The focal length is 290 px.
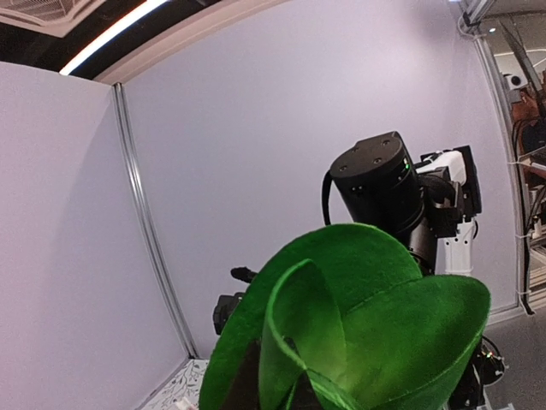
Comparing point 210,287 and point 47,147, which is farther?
point 210,287

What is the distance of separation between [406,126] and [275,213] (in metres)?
0.387

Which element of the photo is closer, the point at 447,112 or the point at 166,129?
the point at 447,112

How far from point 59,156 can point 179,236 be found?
0.419 m

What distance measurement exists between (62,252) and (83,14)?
1.883 meters

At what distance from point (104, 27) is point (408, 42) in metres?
2.592

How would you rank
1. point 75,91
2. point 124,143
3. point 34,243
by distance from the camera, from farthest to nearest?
point 124,143, point 75,91, point 34,243

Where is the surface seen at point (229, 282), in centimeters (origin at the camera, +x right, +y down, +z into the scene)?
(-12.3, 22.2, 80.8)

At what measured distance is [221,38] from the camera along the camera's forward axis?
0.714 metres

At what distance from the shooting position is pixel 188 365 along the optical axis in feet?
2.595

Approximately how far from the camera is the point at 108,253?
0.702 metres

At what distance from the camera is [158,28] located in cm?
215.0

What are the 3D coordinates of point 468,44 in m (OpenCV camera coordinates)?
(0.476, -0.388, 0.524)

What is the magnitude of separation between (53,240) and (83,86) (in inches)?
18.72

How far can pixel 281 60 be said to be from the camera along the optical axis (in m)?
0.675

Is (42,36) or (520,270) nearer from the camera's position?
(520,270)

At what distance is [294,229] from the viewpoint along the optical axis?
0.728 metres

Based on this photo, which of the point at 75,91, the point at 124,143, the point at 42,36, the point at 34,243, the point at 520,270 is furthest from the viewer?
the point at 42,36

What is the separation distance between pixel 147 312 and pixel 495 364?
90.9 centimetres

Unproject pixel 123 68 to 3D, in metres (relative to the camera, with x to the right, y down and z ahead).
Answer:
(-1.456, -1.334, 2.380)

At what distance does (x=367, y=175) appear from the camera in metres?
0.177

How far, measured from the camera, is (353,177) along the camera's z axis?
182 mm

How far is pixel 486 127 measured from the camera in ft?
1.793
